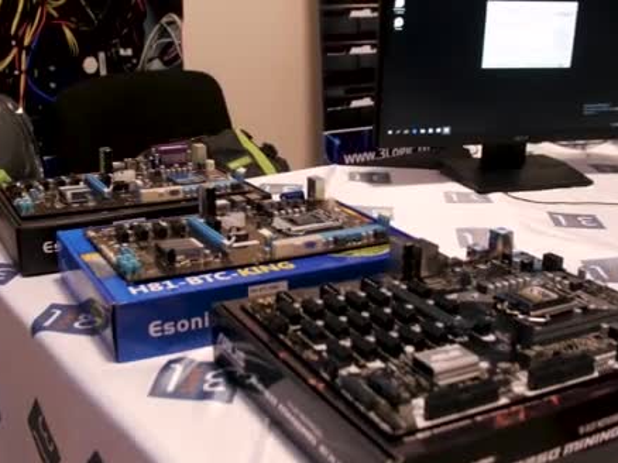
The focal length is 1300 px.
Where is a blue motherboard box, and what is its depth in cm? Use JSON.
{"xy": [188, 297], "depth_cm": 108.9}
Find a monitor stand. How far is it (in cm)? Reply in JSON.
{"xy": [512, 171], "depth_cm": 166.9}
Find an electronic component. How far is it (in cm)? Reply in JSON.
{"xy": [241, 236], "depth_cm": 117.8}
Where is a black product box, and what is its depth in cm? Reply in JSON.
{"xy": [43, 229], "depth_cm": 122.9}
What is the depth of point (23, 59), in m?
2.184
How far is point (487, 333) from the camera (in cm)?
99.3
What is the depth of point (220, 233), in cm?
118.5
